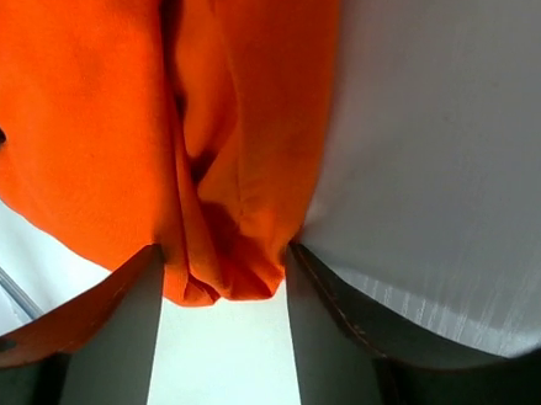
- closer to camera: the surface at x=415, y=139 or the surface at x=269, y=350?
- The surface at x=415, y=139.
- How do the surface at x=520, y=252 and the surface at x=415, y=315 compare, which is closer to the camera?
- The surface at x=520, y=252.
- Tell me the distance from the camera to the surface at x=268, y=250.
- 147mm.
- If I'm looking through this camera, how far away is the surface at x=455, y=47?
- 90mm.
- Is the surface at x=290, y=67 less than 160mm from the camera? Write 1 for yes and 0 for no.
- 1
